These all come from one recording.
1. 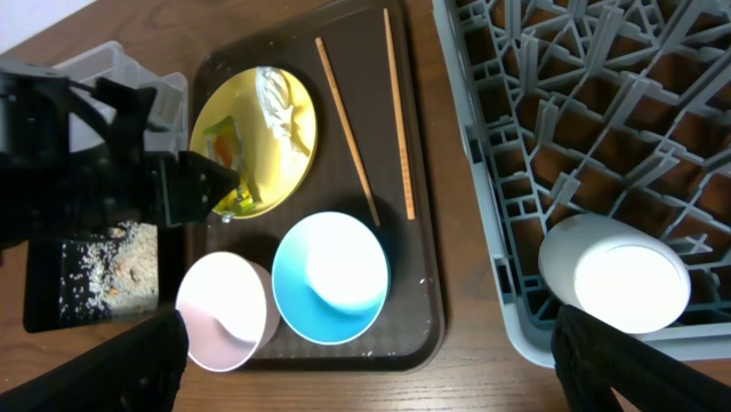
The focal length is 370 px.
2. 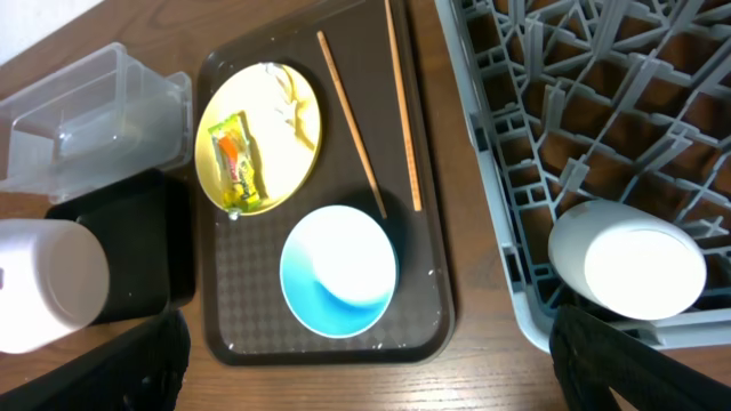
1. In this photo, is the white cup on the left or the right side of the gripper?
Right
